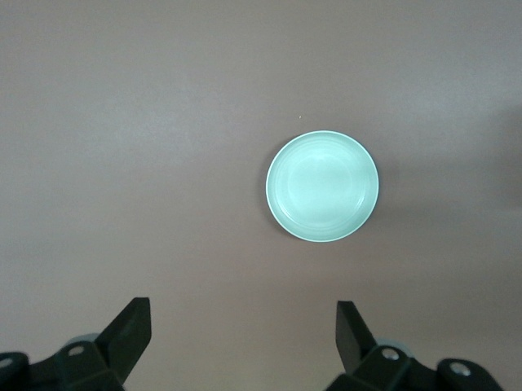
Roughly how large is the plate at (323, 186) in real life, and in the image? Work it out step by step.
Actual size ≈ 18.1 cm
Endpoints: (266, 186), (378, 186)
Size in the image = 378 − 266 = 112 px
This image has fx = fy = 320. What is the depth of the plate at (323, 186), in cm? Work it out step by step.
Distance = focal length × actual size ÷ size in the image = 320 × 18.1 ÷ 112 = 51.7 cm
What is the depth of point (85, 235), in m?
0.561
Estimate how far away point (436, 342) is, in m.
0.560
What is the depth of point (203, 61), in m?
0.507
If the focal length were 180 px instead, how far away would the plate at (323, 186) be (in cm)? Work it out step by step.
Distance = focal length × actual size ÷ size in the image = 180 × 18.1 ÷ 112 = 29.1 cm
